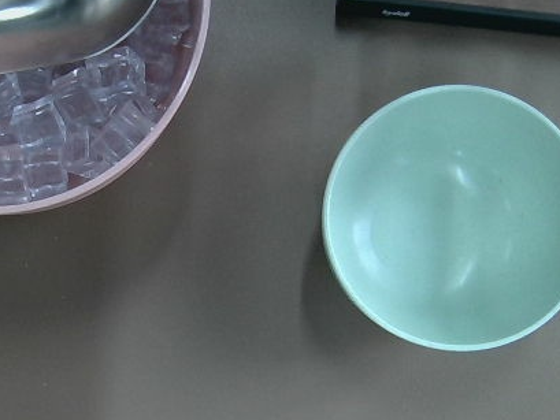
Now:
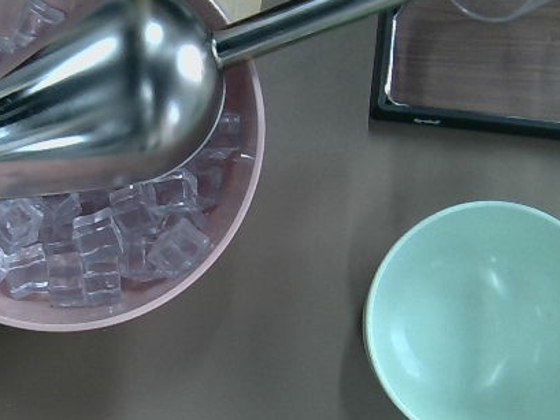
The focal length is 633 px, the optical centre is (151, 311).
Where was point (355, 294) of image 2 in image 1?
[317, 196]
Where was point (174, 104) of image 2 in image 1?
out of view
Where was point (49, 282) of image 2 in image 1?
out of view
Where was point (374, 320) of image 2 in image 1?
[333, 215]
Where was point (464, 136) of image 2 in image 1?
[436, 31]
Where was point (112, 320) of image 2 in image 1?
[47, 203]
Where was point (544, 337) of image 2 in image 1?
[515, 237]
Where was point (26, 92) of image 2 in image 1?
out of view
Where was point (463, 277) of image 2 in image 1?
[432, 177]
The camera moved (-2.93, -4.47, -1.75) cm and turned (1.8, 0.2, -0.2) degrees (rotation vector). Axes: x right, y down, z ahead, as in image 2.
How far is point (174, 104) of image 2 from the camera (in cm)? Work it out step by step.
Same point in image 1: out of view, so can't triangulate
Depth ≈ 29.7 cm
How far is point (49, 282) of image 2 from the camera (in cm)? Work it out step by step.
Same point in image 1: out of view, so can't triangulate
Depth ≈ 35.3 cm
